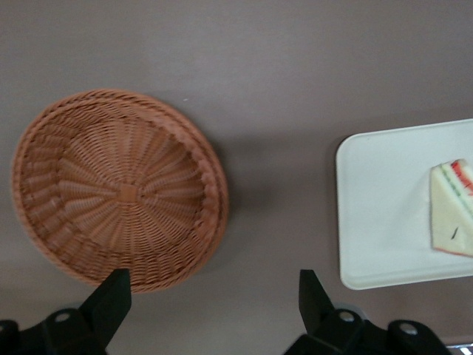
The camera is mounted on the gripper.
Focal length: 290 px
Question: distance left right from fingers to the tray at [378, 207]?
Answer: right 23.6 cm

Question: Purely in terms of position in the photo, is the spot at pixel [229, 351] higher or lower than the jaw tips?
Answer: lower

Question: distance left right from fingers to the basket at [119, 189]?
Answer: left 16.5 cm

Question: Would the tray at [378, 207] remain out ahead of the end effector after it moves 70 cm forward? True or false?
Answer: false

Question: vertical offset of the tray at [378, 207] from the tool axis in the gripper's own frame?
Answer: down 3.7 cm

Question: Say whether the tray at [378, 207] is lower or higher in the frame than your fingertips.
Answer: higher

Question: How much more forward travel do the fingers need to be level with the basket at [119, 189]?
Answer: 26.9 cm

